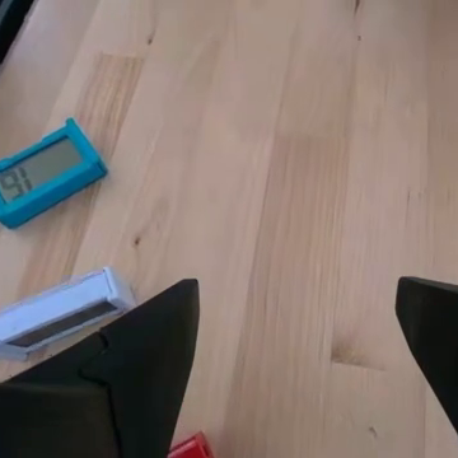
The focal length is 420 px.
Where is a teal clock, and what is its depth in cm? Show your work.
Location: (34, 178)
Opposite edges: (26, 150), (55, 202)
Size in pixels = √((55 - 26)² + (202 - 150)²) = 60 px
True size ≈ 3.5 cm
Depth = focal length × true size / size in pixels = 420 × 3.5 / 60 = 24.5 cm
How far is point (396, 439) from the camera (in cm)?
19.3
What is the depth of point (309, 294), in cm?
21.8
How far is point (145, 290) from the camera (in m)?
0.22
